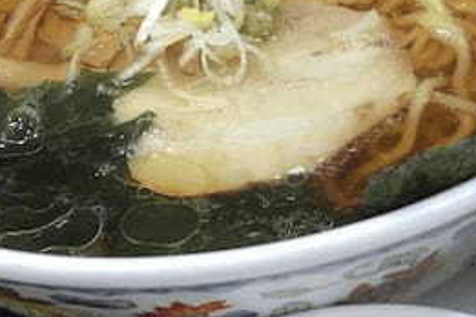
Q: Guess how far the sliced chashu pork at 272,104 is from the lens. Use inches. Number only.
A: 13.6
